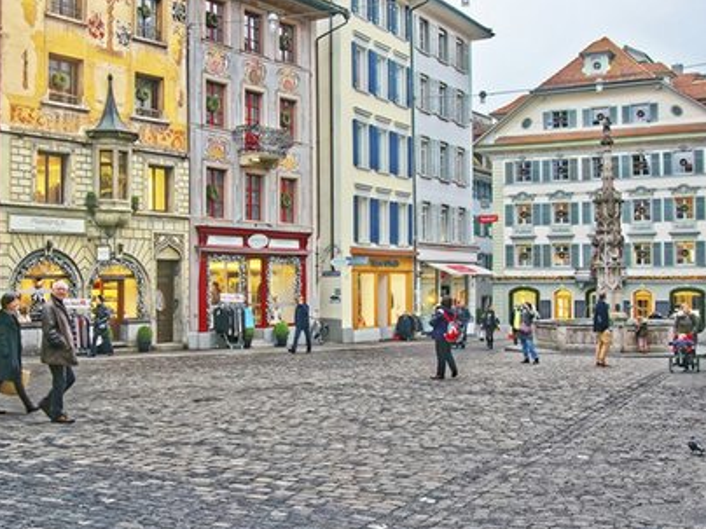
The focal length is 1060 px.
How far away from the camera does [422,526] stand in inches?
307

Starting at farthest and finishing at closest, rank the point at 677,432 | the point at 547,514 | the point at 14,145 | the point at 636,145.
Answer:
1. the point at 636,145
2. the point at 14,145
3. the point at 677,432
4. the point at 547,514

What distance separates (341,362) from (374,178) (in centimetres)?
1933

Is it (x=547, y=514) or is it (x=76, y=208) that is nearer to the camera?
(x=547, y=514)

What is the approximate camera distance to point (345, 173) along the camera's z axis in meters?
44.3

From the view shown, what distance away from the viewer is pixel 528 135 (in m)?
71.5

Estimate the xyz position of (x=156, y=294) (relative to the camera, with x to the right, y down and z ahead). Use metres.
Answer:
(-6.45, 0.98, 34.26)

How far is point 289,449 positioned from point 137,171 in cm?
2318

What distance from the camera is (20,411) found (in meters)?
14.8

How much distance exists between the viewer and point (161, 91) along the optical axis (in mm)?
34459

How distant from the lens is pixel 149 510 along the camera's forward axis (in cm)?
805

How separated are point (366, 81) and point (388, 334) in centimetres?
1133

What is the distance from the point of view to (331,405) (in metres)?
16.3

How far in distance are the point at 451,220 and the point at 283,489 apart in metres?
47.3

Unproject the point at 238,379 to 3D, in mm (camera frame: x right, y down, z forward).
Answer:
(-2361, 2379, 21657)

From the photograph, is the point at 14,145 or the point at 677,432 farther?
the point at 14,145

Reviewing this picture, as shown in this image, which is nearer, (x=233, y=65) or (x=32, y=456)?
(x=32, y=456)

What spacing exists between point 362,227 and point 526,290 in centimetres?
2833

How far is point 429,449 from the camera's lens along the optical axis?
11702 millimetres

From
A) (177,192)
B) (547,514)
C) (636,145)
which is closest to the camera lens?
(547,514)

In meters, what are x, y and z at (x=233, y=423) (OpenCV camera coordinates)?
(-1.57, 2.09, 13.77)

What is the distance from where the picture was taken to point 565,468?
10588 millimetres

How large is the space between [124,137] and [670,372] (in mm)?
16874
